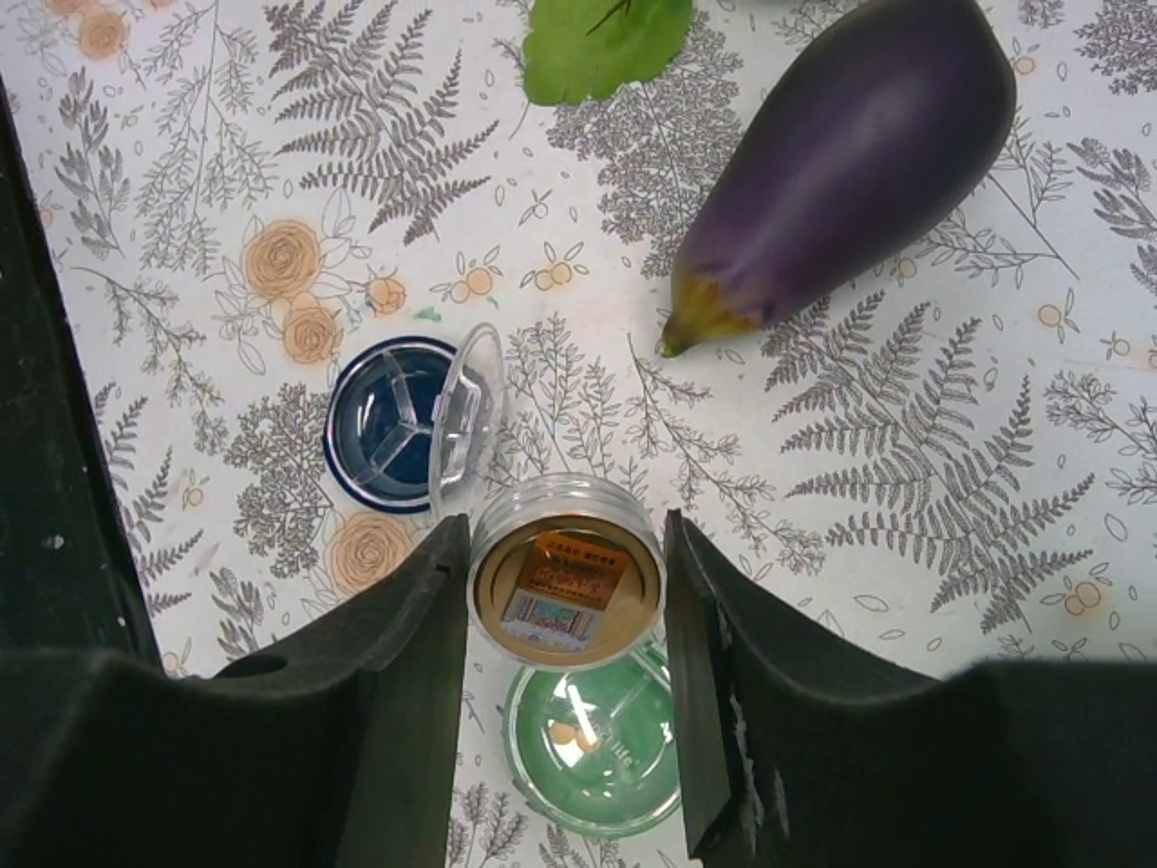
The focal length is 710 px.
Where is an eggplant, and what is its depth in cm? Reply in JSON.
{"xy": [852, 152], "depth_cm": 23.2}
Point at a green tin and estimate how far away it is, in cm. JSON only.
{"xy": [588, 735], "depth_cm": 26.6}
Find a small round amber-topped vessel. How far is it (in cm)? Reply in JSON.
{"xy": [564, 568], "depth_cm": 13.4}
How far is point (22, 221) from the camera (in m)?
0.36
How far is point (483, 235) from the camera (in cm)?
31.7
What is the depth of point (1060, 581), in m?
0.26
